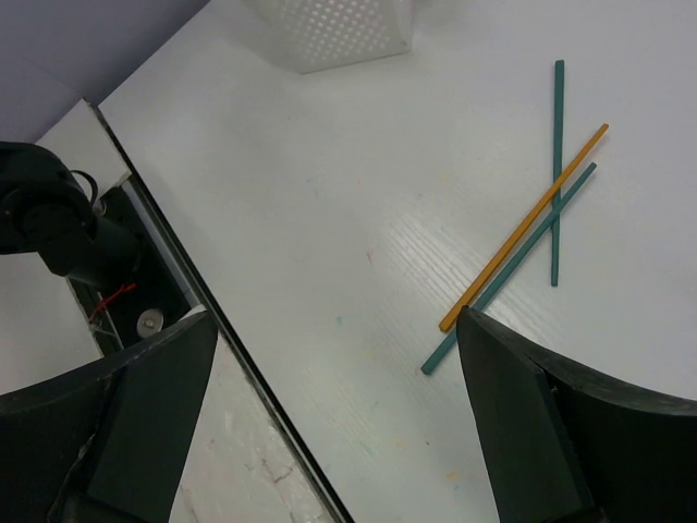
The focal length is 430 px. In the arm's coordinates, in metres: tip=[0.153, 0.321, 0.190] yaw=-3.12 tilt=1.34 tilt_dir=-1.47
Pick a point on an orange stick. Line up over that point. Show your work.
Orange stick: pixel (447, 324)
Spot straight below the gripper: (428, 394)
Gap right in the image ≈ 0.018 m
Gap up in the image ≈ 0.046 m
Image right, in the arm's axes = (cos(yaw), sin(yaw)) = (cos(-3.12), sin(-3.12)) = (-1.000, -0.022)
Image up, in the arm's axes = (-sin(yaw), cos(yaw)) = (0.022, -1.000)
Move = gap right × image right + gap up × image up = 0.018 × (-1.000, -0.022) + 0.046 × (0.022, -1.000) = (-0.017, -0.046) m
Goal = tip + move = (0.153, 0.321) + (-0.017, -0.046) = (0.136, 0.275) m
Length of the move = √((-0.017)² + (-0.046)²) = 0.049 m
Lined up before the move (within 0.02 m)? 0.049 ≥ 0.02, so no
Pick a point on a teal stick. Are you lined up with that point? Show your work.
Teal stick: pixel (485, 299)
Spot straight below the gripper: (428, 394)
Gap right in the image ≈ 0.046 m
Gap up in the image ≈ 0.060 m
Image right, in the arm's axes = (cos(yaw), sin(yaw)) = (cos(-3.12), sin(-3.12)) = (-1.000, -0.022)
Image up, in the arm's axes = (-sin(yaw), cos(yaw)) = (0.022, -1.000)
Move = gap right × image right + gap up × image up = 0.046 × (-1.000, -0.022) + 0.060 × (0.022, -1.000) = (-0.045, -0.061) m
Goal = tip + move = (0.153, 0.321) + (-0.045, -0.061) = (0.108, 0.260) m
Length of the move = √((-0.045)² + (-0.061)²) = 0.076 m
Lined up (within 0.02 m)? 0.076 ≥ 0.02, so no
